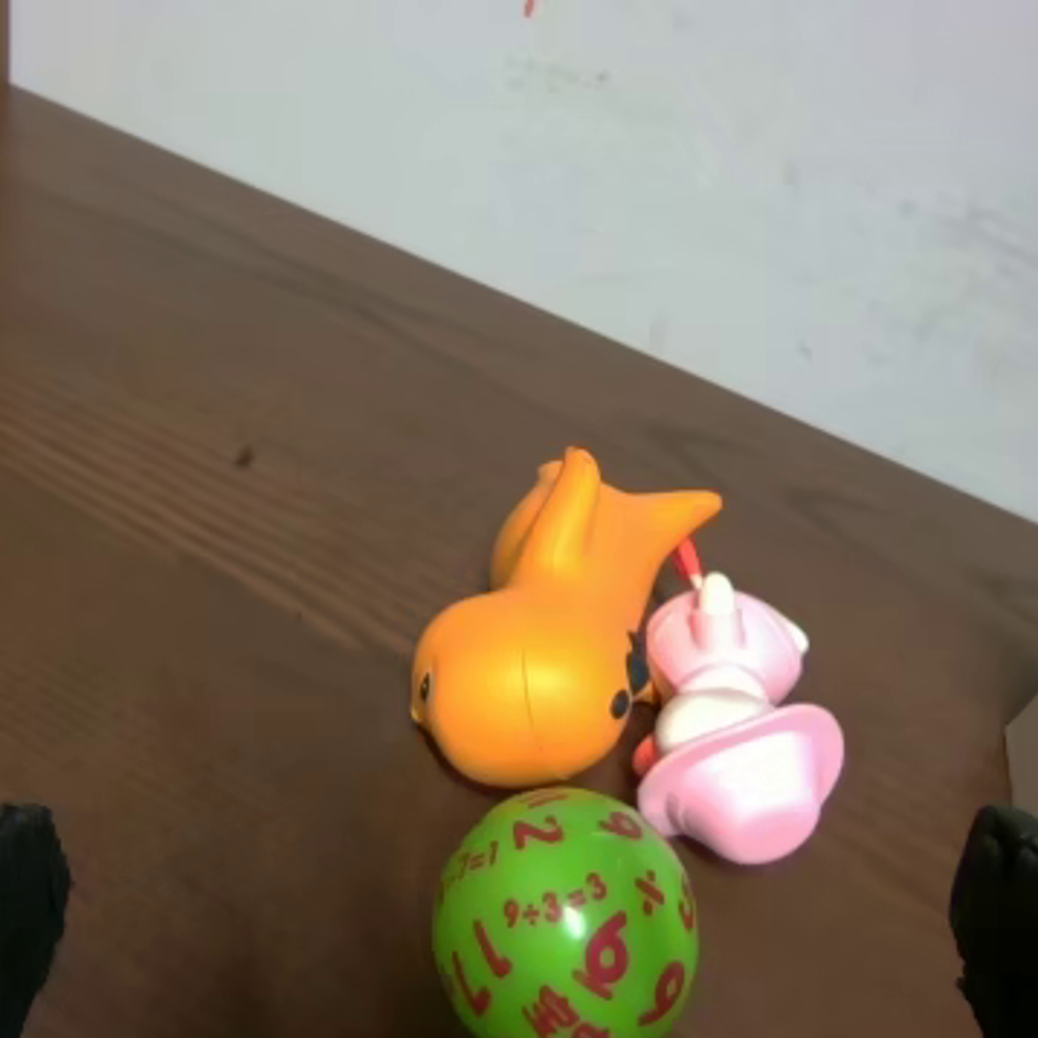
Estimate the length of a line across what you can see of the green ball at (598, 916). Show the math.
True size ≈ 6.2 cm
Edge pixels: (436, 916), (694, 916)
Size in pixels = 694 - 436 = 258 px
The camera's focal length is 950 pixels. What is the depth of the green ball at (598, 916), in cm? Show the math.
Depth = focal length · true size / size in pixels = 950 · 6.2 / 258 = 22.8 cm
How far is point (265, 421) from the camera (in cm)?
43.4
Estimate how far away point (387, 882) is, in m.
0.272
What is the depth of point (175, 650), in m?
0.315
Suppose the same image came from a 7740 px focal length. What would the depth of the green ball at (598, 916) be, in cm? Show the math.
Depth = focal length · true size / size in pixels = 7740 · 6.2 / 258 = 186.0 cm
